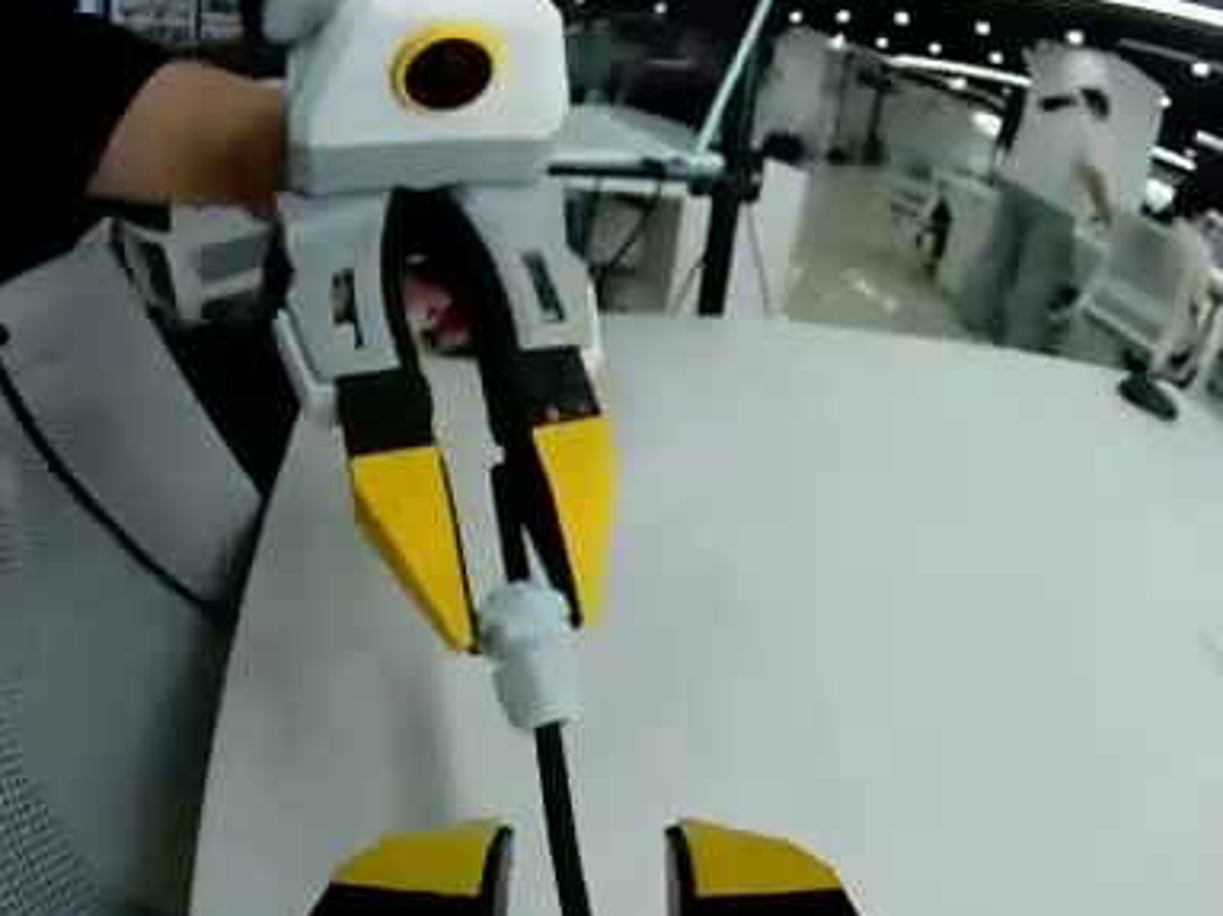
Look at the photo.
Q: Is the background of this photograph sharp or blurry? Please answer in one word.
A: Blurry
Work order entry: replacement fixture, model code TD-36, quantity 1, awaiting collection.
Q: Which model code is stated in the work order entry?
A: TD-36
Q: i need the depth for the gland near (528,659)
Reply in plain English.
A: The gland near (528,659) appears at a camera distance of 14.3 cm.
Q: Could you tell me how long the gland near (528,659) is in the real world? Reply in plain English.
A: A ruler laid along the gland near (528,659) would read about 3.2 cm.
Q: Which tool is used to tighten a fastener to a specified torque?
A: A torque wrench
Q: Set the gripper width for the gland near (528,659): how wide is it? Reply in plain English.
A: The width across the gland near (528,659) works out to 2.0 cm.
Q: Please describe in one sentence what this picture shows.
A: A gripper with yellow-tipped jaws holds a pale fitting on a black cable above a white table, with another pair of yellow-tipped jaws at the bottom edge and a person standing in the room behind.
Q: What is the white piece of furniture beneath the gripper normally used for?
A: Supporting objects or work
